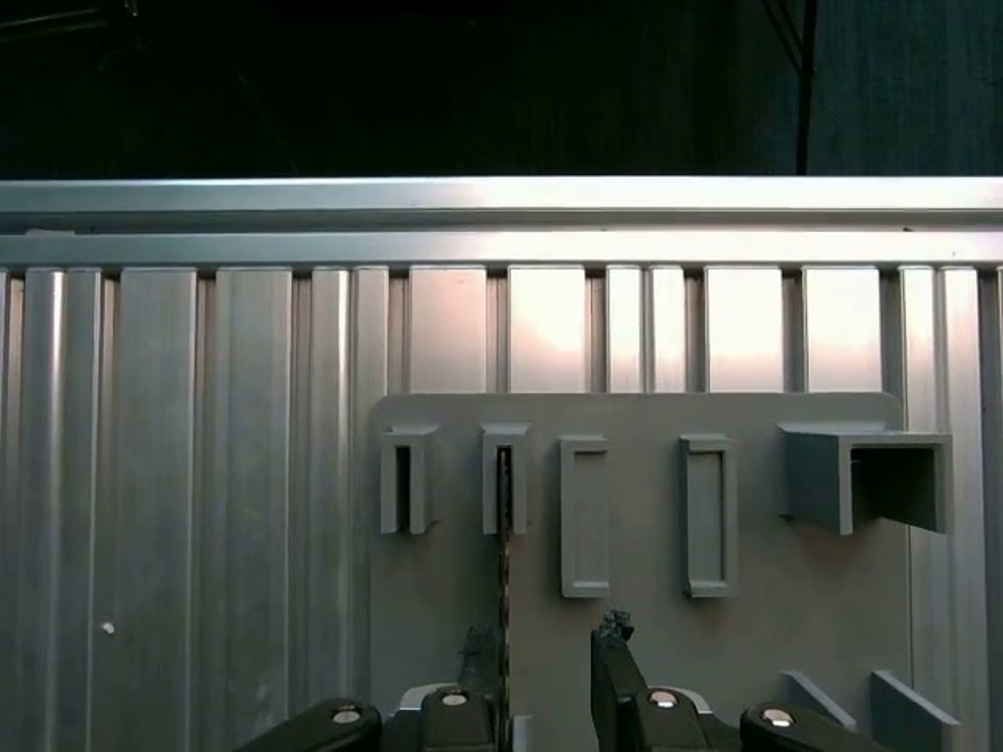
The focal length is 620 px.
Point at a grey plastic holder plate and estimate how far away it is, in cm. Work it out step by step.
Pixel: (615, 489)
Edge pixels: (370, 573), (906, 573)
Apparent size = 906 − 370 = 536 px
Actual size ≈ 21.0 cm
Depth = focal length × actual size / apparent size = 620 × 21.0 / 536 = 24.3 cm
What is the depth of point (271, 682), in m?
0.247
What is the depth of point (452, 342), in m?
0.251
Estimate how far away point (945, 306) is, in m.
0.251
